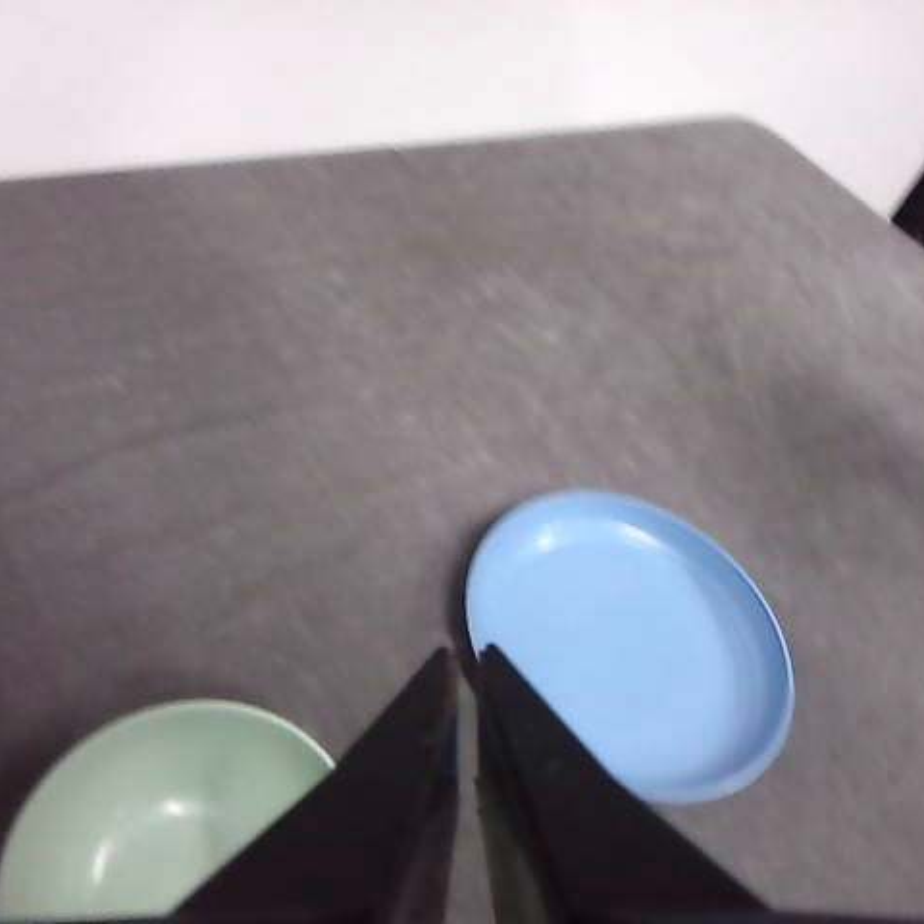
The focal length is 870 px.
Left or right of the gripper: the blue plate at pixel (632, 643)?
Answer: Right
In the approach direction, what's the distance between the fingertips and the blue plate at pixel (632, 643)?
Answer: Around 35.0 cm
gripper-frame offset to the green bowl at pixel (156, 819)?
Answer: Left by 14.1 cm, then down by 21.5 cm, then forward by 20.7 cm
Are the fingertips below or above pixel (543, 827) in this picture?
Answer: Above
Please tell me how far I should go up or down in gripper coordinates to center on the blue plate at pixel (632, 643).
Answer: Down by 21.6 cm
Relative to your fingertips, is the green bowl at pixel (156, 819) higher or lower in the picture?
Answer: Lower
